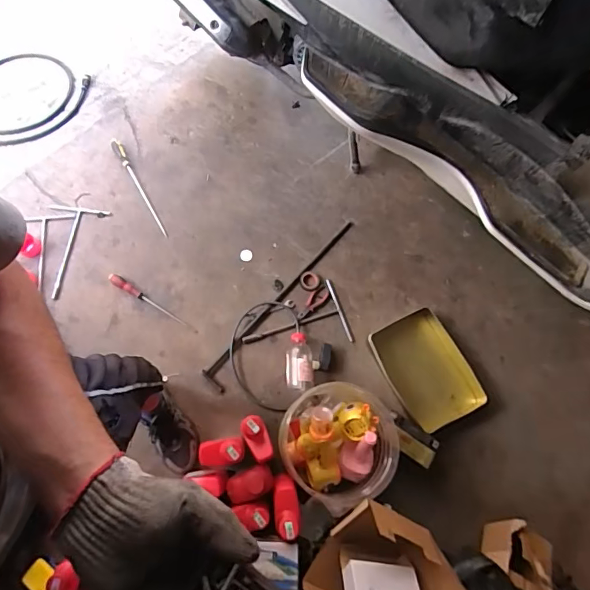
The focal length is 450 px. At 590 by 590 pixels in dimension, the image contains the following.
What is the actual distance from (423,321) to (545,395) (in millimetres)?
413

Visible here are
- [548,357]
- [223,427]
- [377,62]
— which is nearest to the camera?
[377,62]

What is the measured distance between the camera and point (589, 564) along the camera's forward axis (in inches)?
51.39

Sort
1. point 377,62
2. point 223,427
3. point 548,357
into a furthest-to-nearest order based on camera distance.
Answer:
point 548,357 → point 223,427 → point 377,62

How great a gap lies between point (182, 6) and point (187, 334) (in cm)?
90.3

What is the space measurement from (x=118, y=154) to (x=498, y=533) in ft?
5.03

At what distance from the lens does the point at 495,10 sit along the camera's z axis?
2.833 ft

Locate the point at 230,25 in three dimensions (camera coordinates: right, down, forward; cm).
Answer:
(-16.9, -70.0, 111.8)

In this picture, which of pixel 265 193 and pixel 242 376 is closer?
pixel 242 376

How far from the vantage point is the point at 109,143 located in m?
1.46

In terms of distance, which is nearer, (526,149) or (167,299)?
(526,149)

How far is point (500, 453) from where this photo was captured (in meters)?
1.36

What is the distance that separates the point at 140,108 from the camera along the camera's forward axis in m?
1.54

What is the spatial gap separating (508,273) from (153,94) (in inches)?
52.06

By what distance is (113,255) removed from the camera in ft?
4.53

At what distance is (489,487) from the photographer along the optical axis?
1339 millimetres

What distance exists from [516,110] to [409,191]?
504 millimetres

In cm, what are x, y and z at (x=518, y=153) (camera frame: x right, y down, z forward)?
(52.0, -33.6, 109.9)

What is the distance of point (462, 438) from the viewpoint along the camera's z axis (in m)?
1.39

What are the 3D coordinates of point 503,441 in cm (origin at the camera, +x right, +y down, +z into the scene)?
(58.1, 40.5, 137.8)

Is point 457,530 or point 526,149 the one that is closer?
point 526,149

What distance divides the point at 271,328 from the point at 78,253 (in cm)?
65.3

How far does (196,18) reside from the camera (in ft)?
3.73
